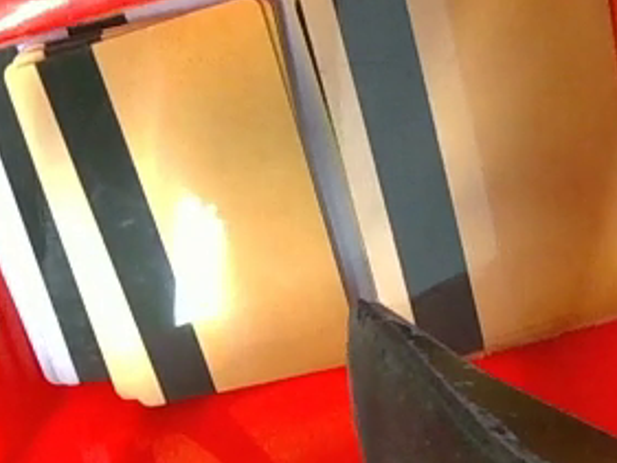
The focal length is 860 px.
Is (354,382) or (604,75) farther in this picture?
(604,75)

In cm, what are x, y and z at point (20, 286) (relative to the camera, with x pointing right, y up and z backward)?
(-6.8, -1.3, -19.8)

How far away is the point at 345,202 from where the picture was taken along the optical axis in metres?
0.183

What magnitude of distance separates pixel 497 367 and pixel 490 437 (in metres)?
0.103

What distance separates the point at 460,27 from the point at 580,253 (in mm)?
52

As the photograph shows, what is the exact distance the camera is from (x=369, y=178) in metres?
0.180

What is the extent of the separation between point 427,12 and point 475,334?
6.9 centimetres

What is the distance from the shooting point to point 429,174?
178 millimetres

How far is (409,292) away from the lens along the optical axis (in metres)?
0.188

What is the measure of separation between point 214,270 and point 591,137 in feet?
0.265

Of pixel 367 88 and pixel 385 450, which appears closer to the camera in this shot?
pixel 385 450

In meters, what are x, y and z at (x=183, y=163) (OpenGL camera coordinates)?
(-0.027, 0.014, -0.180)

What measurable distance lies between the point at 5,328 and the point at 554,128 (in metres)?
0.129

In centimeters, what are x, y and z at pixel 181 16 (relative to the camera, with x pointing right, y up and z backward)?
(-2.5, 4.3, -16.8)

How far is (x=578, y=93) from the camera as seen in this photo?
0.556 feet

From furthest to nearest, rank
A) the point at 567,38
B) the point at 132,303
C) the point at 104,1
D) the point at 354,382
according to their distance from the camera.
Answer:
the point at 132,303 → the point at 567,38 → the point at 354,382 → the point at 104,1

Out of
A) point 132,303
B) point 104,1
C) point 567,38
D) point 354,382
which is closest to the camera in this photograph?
point 104,1

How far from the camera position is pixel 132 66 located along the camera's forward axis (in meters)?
0.172

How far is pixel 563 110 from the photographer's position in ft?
0.561

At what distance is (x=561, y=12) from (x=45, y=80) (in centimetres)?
10.2

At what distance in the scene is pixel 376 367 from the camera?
13.1 cm

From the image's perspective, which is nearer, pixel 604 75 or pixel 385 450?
pixel 385 450

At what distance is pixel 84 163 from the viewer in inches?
7.14
